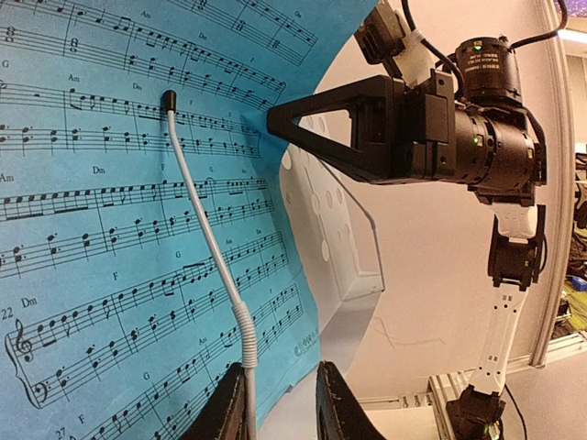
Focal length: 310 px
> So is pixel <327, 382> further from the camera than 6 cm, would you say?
yes
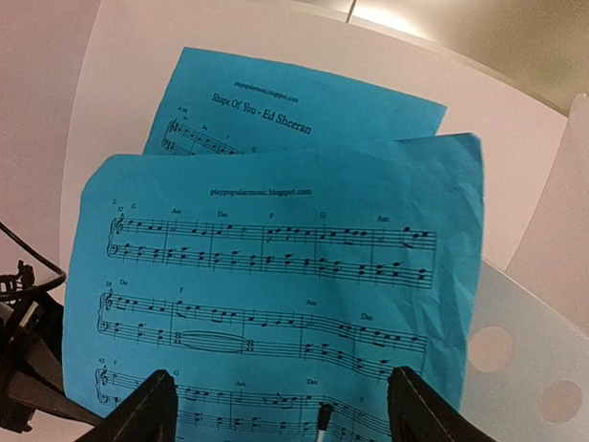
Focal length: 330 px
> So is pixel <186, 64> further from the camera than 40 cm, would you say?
no
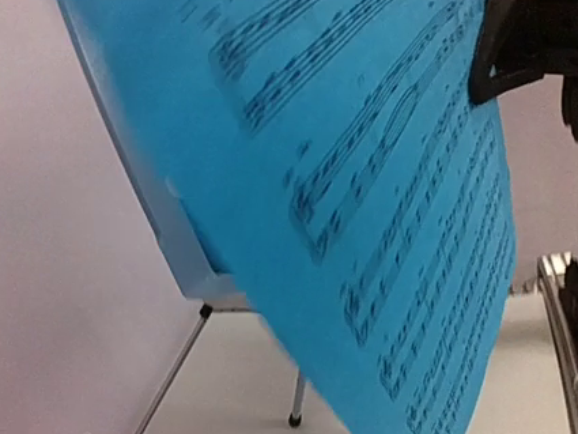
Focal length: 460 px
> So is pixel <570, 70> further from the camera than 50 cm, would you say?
no
